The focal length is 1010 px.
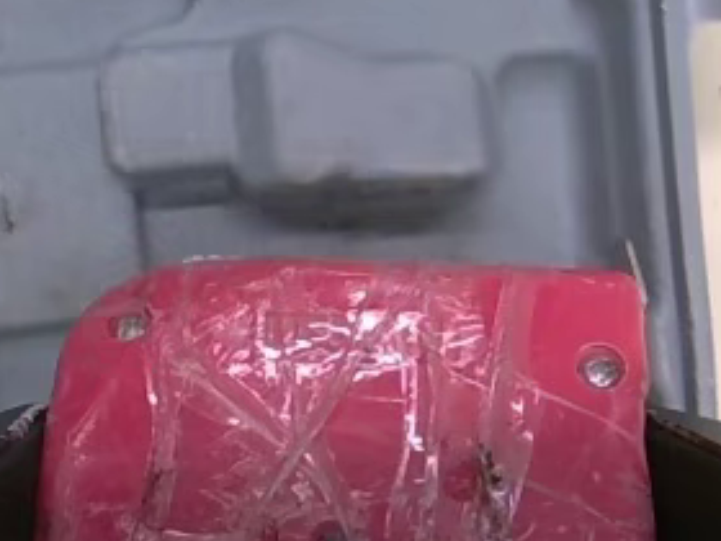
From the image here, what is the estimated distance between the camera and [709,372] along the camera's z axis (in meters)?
0.132

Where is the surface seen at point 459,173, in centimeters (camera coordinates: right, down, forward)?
(1.2, -1.2, 12.7)

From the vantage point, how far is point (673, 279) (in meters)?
0.133

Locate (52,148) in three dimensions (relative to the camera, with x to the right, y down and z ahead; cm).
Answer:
(-3.9, -1.5, 12.6)

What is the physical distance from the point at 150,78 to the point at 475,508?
0.069 metres

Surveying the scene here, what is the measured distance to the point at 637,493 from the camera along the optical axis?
0.092 metres

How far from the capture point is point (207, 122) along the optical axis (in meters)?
0.127

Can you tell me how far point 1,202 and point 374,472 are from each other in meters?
0.064

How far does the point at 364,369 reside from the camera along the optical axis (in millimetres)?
93

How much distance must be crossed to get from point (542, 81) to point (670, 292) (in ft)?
0.106

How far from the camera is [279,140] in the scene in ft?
0.411

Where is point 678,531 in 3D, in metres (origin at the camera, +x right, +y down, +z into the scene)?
(0.029, 0.024, 0.092)

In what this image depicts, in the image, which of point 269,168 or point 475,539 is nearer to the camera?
point 475,539

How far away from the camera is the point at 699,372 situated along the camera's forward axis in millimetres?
131

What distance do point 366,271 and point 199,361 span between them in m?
0.019

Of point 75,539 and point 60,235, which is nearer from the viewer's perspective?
point 75,539

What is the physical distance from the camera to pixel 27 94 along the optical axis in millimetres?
126

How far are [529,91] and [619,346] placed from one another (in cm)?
5.0

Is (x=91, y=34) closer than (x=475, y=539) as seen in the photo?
No

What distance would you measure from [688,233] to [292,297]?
0.193ft

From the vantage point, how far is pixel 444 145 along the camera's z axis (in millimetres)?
127
